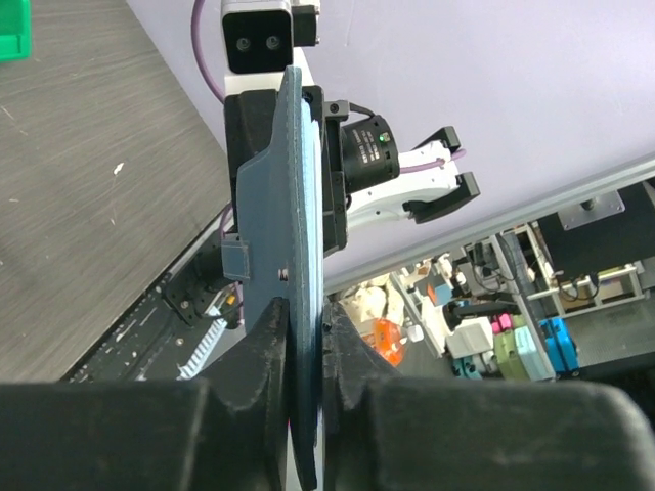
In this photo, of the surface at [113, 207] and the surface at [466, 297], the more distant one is the surface at [466, 297].
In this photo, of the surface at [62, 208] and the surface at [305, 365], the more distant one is the surface at [62, 208].
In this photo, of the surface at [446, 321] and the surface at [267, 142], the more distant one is the surface at [446, 321].
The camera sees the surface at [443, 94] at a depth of 78.5 centimetres.
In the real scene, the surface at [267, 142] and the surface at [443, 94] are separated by 61.5 centimetres, point to point.
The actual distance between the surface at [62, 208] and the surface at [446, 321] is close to 133.1 centimetres.
